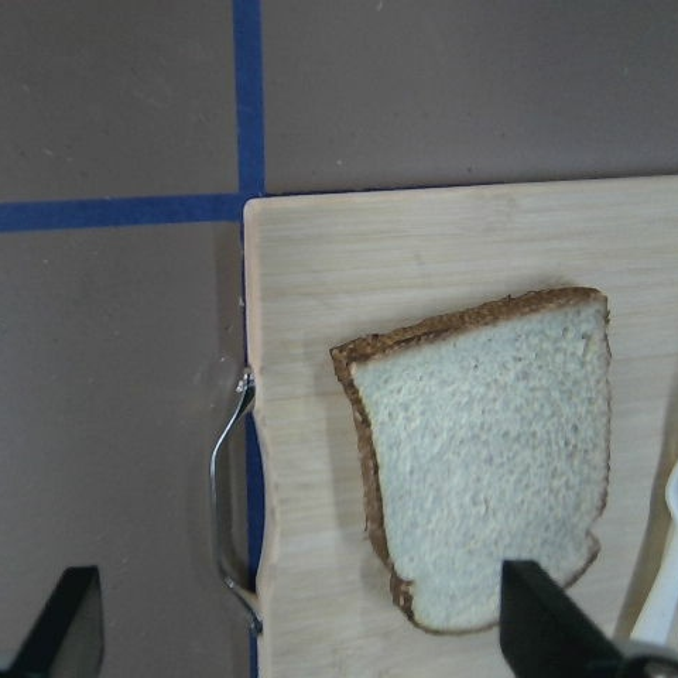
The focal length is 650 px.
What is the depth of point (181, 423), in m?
0.26
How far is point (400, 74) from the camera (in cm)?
23.9
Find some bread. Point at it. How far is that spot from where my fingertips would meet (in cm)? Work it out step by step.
Where the fingertips would meet: at (296, 580), depth ≈ 16.0 cm
Bread: at (480, 403), depth ≈ 25.1 cm
Ahead = object depth − fingertip depth = 25.1 − 16.0 = 9.1 cm
Right of the fingertips ≈ 7.7 cm
Down from the fingertips ≈ -3.4 cm
Distance = √(ahead² + right² + down²) = √(9.1² + 7.7² + (-3.4)²) = 12.4 cm
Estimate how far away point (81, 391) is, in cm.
24.5
